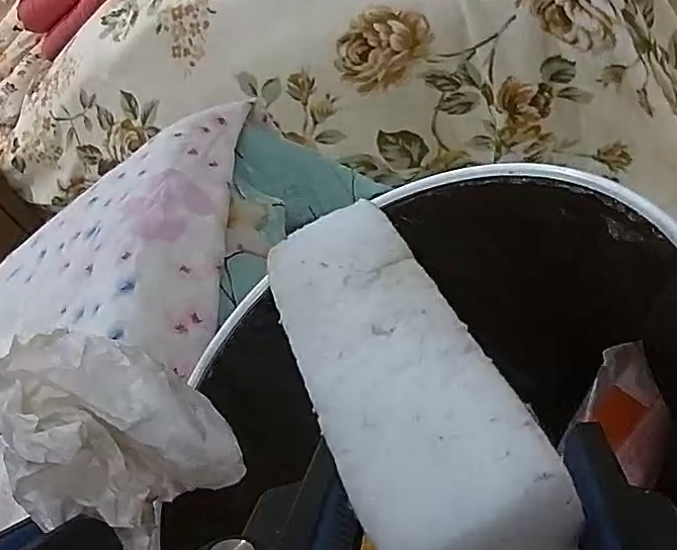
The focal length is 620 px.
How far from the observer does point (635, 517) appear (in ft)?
0.254

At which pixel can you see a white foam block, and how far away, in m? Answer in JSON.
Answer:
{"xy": [423, 391], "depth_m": 0.092}

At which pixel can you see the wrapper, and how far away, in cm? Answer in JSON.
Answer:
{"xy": [99, 422], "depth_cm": 13.8}

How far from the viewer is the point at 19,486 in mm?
139

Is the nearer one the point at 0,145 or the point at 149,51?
the point at 149,51

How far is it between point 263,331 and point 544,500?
18.6 centimetres

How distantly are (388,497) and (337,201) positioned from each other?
39.4 centimetres

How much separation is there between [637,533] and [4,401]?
0.459 ft

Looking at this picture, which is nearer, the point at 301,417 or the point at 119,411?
the point at 119,411

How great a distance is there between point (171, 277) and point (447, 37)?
57.0 cm

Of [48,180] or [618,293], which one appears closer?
[618,293]

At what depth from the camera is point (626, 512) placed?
3.08 inches

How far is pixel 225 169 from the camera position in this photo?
1.250ft

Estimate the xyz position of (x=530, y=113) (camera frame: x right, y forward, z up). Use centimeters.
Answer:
(24.1, 75.2, 20.8)

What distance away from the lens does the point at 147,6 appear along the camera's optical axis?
1.015 m

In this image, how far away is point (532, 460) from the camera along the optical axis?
78 millimetres

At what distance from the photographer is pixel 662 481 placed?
0.202m

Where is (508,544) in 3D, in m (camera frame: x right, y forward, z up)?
(0.022, 0.078, -0.037)

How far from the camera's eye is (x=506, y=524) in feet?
0.248
